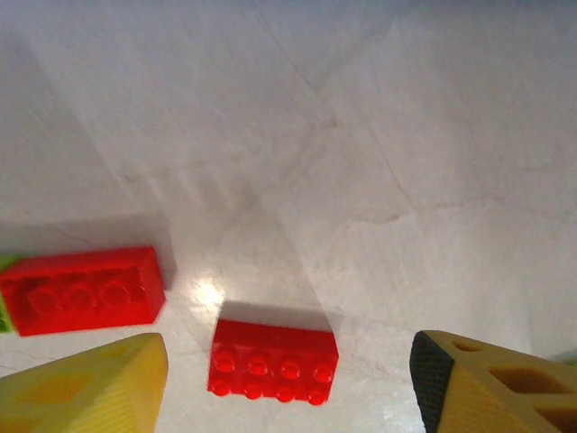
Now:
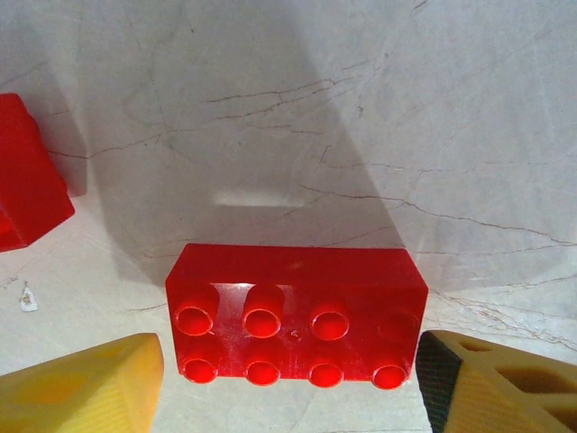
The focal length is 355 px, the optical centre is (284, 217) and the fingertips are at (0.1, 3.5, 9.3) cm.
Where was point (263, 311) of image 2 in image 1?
[259, 362]
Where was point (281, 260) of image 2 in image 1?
[270, 335]
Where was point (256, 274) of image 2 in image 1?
[257, 342]
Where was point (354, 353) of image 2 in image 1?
[301, 386]
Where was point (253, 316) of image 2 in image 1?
[254, 364]
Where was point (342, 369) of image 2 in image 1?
[294, 393]
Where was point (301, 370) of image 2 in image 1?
[273, 392]
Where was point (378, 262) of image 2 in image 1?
[318, 339]
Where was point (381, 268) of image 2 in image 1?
[320, 343]
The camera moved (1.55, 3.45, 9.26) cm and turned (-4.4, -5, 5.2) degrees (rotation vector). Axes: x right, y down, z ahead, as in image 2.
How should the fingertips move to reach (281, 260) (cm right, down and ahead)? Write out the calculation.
Match in image 1: (270, 335)
Lens distortion: small
Corrected for the turn = (270, 335) rotated by (4.4, 5, -5.2) degrees = (310, 305)
Shift in y = 305 - 260 = 45 px
Pixels from centre = 305 - 217 = 88 px
Depth = (focal length * move down - pixels from centre * move ahead) / shift = (355 * 3.45 - 88 * 9.26) / 45 = (1224.75 - 814.88) / 45 = 409.87 / 45 = 9.1 cm
Right of the camera = (x - centre x) * depth / focal length = (281 - 284) * 9.1 / 355 = -0.1 cm
Down from the camera = (y - centre y) * depth / focal length = (260 - 217) * 9.1 / 355 = 1.1 cm
Offset = (right, down, depth) - fingertips = (-0.1, 1.1, 9.1) - (0.1, 3.5, 9.3) = (-0.2, -2.4, -0.2) cm
Between the fingers? no
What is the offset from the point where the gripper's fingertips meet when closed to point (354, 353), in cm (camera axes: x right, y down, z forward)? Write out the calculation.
Match in image 1: (301, 386)
Lens distortion: small
Corrected for the turn = (301, 386) rotated by (4.4, 5, -5.2) degrees = (345, 352)
Shift in x = 345 - 354 = -9 px, too small to triangulate
Estimated depth ~ 9.1 cm
Right of the camera = (x - centre x) * depth / focal length = (354 - 284) * 9.1 / 355 = 1.8 cm
Down from the camera = (y - centre y) * depth / focal length = (353 - 217) * 9.1 / 355 = 3.5 cm
Offset = (right, down, depth) - fingertips = (1.8, 3.5, 9.1) - (0.1, 3.5, 9.3) = (1.7, 0.0, -0.2) cm
Between the fingers? yes
